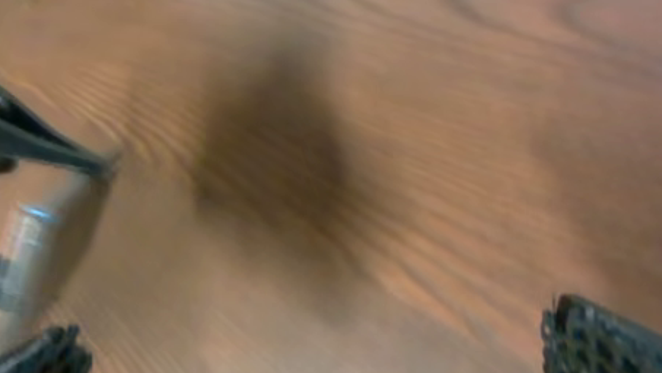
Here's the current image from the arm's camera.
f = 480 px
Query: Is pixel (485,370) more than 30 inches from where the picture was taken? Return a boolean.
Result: false
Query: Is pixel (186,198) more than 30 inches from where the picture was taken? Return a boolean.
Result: false
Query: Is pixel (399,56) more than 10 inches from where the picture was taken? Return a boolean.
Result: true
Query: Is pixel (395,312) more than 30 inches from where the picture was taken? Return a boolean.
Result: false
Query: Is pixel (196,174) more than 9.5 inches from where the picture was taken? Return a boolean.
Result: true
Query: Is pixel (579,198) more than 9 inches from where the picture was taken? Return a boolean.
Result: true
